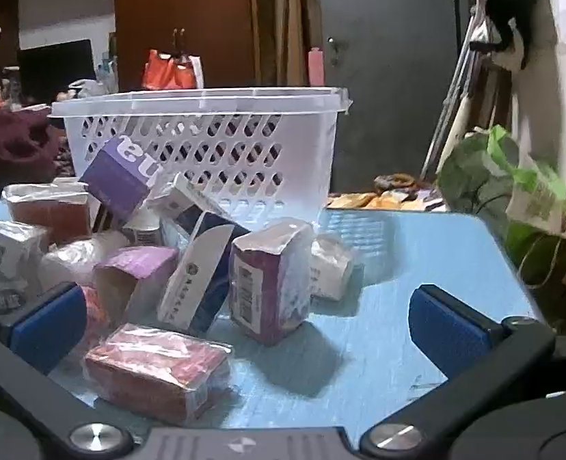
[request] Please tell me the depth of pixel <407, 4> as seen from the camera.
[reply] 101.5 inches.
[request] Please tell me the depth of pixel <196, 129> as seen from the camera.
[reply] 16.9 inches.
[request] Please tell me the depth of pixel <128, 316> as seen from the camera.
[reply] 11.4 inches.
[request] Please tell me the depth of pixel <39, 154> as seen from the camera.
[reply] 43.7 inches.
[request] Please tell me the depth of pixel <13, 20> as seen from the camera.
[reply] 120.7 inches.
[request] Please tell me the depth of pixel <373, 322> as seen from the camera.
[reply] 12.3 inches.
